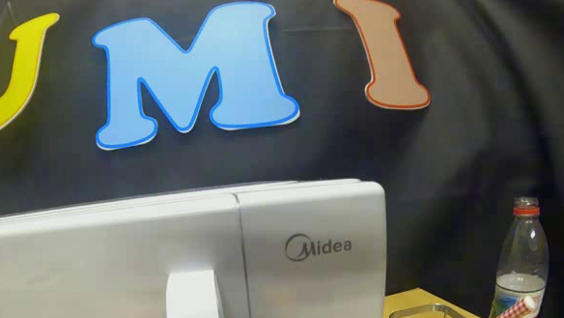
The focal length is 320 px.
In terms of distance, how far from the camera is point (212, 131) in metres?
0.489

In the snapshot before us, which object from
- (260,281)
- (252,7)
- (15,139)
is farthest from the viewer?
(252,7)

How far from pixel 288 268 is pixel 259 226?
0.080ft

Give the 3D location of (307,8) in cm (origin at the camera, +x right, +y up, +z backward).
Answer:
(6.4, 35.1, -56.5)

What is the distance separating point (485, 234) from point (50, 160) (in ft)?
2.618

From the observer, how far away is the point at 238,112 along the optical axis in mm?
500

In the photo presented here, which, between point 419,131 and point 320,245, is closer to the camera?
point 320,245

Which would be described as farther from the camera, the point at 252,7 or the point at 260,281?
the point at 252,7

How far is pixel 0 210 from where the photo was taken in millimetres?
393

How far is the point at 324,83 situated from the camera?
531mm

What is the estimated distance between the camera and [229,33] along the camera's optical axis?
1.737 feet

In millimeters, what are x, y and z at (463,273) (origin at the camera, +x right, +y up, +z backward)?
(359, -217, -500)

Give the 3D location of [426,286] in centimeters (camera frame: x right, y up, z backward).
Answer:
(27.9, -24.6, -49.9)

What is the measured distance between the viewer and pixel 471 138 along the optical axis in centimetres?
53.9

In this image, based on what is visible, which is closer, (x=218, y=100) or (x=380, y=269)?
(x=380, y=269)

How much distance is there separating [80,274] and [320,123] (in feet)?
1.492

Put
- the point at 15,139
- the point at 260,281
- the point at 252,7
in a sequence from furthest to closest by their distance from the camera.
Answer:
1. the point at 252,7
2. the point at 15,139
3. the point at 260,281

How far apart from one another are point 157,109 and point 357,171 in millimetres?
340

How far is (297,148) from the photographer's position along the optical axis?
0.503 m

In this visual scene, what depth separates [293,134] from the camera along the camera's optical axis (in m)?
0.506

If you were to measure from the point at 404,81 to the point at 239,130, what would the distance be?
328 millimetres

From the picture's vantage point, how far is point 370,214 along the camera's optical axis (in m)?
0.141

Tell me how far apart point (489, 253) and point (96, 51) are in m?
0.849
